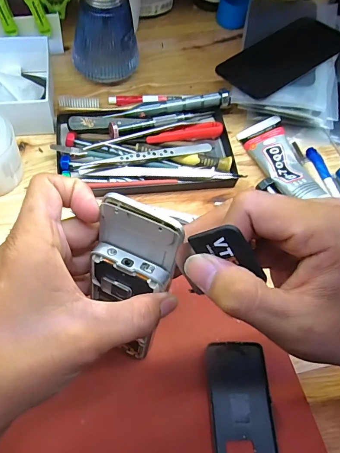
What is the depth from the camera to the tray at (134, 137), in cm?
34.7
